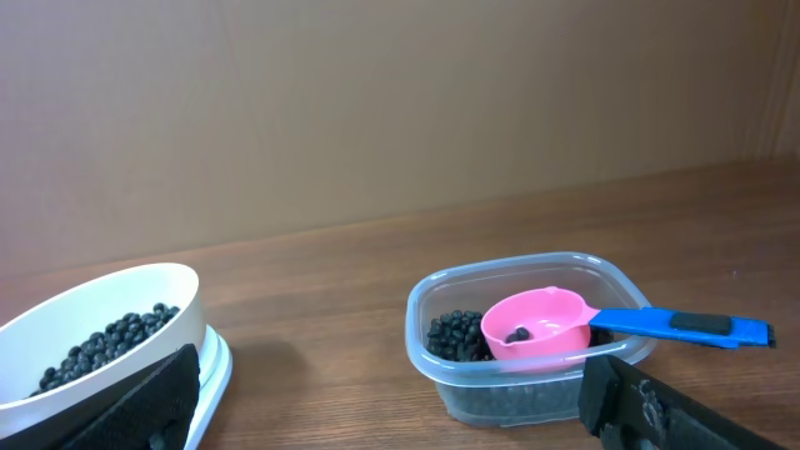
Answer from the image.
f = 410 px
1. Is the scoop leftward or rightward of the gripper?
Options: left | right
right
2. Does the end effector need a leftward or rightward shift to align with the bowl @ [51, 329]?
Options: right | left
left
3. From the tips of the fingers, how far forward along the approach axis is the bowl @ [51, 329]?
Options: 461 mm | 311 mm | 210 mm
210 mm
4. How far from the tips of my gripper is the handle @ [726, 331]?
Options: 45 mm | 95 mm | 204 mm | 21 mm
204 mm
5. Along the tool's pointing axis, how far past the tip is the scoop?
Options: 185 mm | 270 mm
185 mm
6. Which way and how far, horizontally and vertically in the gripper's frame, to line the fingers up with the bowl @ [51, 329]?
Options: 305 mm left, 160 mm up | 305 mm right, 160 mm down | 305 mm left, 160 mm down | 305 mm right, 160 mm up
305 mm left, 160 mm down
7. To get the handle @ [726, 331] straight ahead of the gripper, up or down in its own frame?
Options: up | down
down
